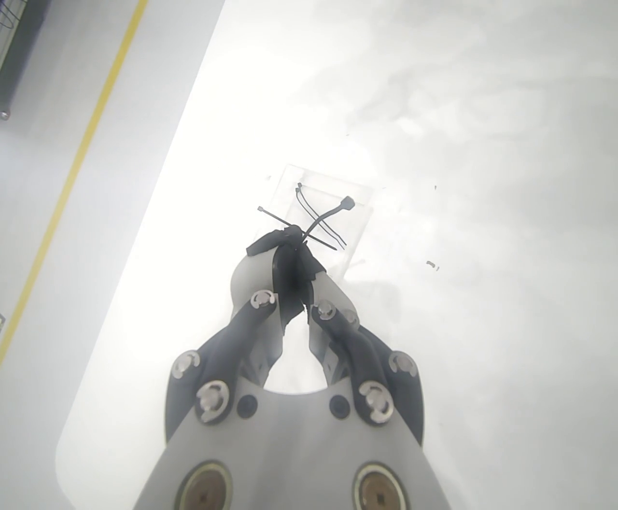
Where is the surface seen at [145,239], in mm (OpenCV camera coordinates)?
(-235, -21, 334)

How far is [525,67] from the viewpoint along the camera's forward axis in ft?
0.664

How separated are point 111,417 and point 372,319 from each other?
39.7 centimetres

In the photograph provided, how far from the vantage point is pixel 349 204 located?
0.769 ft

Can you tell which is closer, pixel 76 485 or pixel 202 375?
pixel 202 375

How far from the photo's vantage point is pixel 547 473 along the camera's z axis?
0.165 meters

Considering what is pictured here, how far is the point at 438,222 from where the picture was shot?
0.210 m

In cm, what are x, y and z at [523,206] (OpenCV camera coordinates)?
(20.0, -4.2, 19.1)

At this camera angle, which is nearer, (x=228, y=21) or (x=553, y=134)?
(x=553, y=134)

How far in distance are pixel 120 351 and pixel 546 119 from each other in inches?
22.54

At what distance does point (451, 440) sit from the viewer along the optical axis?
0.612 feet

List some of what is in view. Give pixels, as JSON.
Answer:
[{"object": "black zip tie", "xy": [330, 214]}, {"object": "clear tray", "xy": [361, 227]}]

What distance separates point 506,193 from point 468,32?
0.176m

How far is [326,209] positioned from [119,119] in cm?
126.1

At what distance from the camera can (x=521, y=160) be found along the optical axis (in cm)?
19.5

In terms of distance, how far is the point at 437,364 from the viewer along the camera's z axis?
0.196m

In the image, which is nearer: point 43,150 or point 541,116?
point 541,116

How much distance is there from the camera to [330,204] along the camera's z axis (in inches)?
9.71
